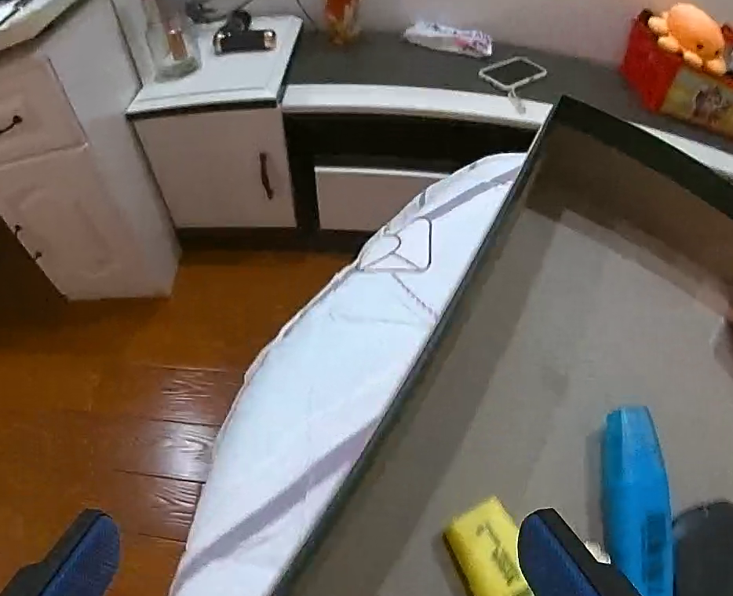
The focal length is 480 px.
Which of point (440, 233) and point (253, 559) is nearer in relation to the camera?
point (253, 559)

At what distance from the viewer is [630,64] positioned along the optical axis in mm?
983

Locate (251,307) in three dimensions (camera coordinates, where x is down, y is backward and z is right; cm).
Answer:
(1.9, -106.8, -25.7)

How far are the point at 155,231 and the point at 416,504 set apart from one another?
1.003 m

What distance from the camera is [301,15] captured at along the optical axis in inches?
39.77

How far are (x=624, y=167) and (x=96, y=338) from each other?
112.6 centimetres

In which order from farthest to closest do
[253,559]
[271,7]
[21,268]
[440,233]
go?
1. [21,268]
2. [271,7]
3. [440,233]
4. [253,559]

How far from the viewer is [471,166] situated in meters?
0.301

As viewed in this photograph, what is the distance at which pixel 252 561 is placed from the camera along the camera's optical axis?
0.146 m

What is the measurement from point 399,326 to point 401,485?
0.067m

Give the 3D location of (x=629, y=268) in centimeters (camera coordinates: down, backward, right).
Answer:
(-1.9, -22.0, 13.3)

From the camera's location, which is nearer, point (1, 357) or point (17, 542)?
point (17, 542)

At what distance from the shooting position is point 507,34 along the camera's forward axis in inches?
40.57

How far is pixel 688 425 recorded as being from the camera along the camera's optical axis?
0.172 meters

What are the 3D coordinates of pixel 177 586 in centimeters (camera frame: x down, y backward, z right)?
(10.6, -14.6, -6.9)

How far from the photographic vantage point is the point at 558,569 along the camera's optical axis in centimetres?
8.2

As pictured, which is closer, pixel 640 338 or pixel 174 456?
pixel 640 338

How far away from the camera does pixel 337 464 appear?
16.5 centimetres

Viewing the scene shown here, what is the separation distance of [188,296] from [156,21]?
63.1cm

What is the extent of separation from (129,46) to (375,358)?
92.1cm

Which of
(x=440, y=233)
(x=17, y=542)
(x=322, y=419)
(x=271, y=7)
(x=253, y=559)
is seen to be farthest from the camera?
(x=271, y=7)

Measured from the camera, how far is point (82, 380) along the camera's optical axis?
0.959m

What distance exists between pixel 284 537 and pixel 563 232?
0.191m
